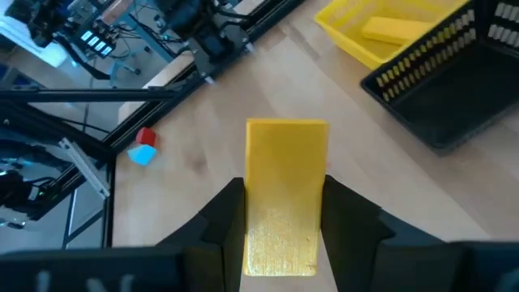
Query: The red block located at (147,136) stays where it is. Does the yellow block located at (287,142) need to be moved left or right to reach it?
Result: left
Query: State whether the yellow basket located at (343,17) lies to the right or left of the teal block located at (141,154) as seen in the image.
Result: right
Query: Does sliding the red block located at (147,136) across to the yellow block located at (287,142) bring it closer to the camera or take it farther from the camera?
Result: closer
